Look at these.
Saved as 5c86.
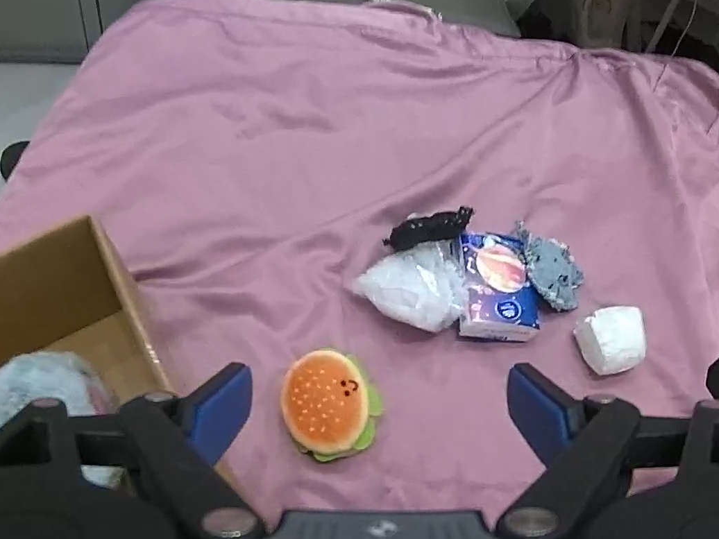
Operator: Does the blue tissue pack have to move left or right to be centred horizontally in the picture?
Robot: Left.
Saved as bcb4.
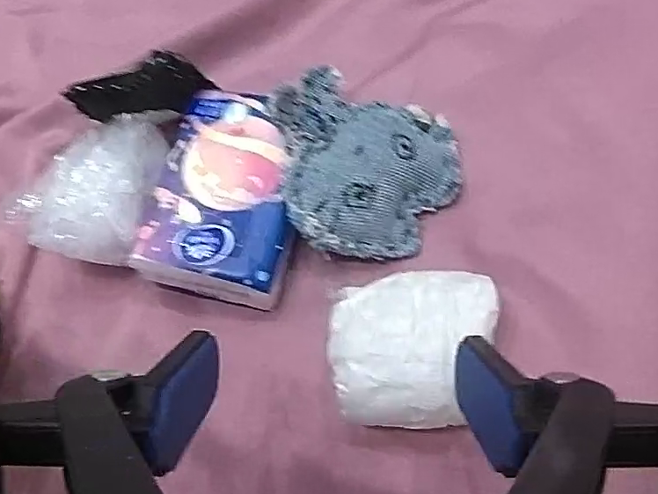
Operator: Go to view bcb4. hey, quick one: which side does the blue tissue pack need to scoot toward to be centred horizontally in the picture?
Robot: Right.
